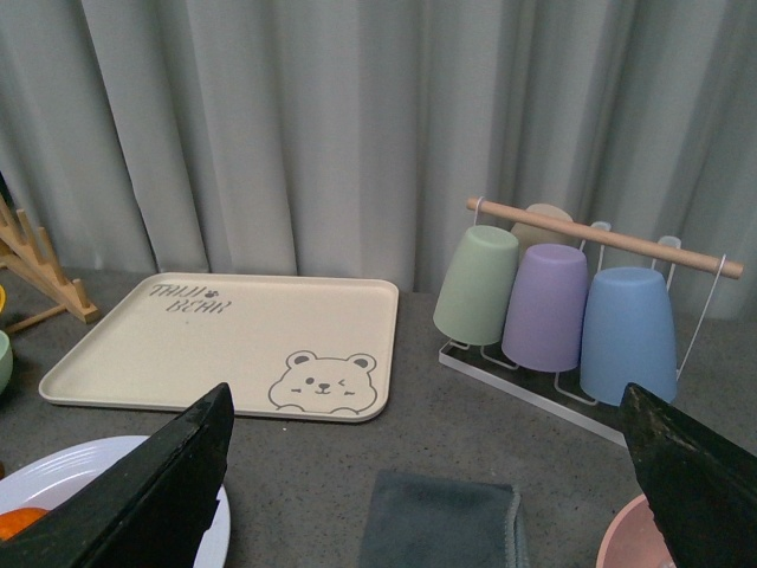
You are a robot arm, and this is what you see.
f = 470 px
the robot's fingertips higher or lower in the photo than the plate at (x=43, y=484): higher
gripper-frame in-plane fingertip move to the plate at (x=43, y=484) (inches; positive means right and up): (-11, -10)
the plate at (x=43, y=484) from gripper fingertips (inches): 17
